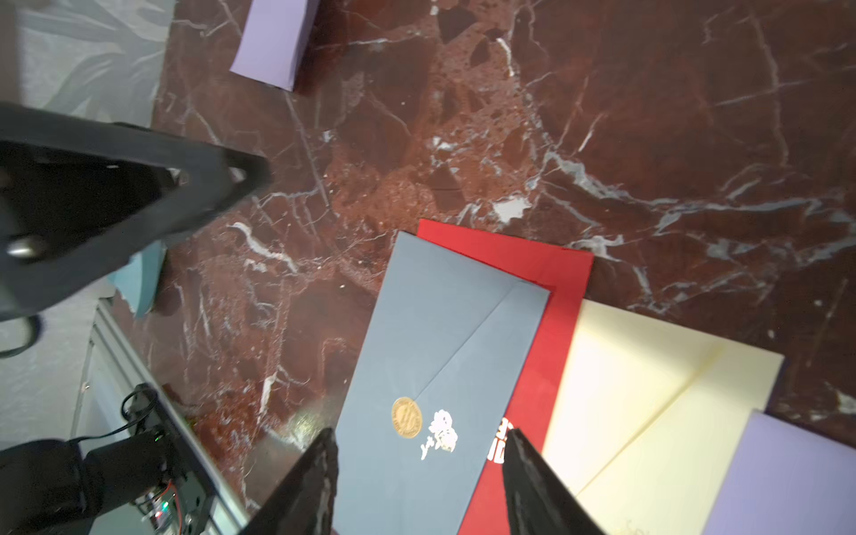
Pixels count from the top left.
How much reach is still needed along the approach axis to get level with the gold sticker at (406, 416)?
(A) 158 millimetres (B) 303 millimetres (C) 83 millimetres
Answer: C
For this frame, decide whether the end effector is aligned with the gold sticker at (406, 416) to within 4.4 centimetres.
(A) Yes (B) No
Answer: B
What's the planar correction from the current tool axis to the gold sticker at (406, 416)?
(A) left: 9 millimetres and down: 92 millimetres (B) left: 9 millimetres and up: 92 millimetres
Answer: A
